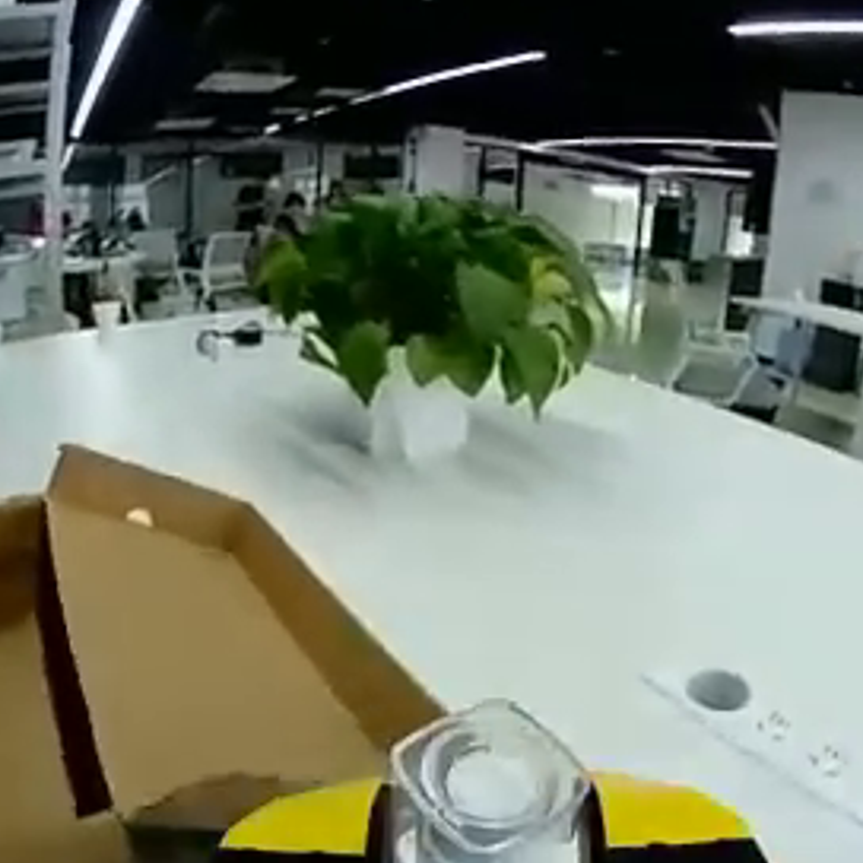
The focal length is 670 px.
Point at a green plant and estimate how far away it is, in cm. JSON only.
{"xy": [471, 287], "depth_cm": 57.5}
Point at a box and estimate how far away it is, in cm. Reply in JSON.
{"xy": [55, 690], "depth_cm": 32.6}
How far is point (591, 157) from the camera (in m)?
5.501
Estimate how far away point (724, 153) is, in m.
5.265
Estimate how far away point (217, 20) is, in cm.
378.1
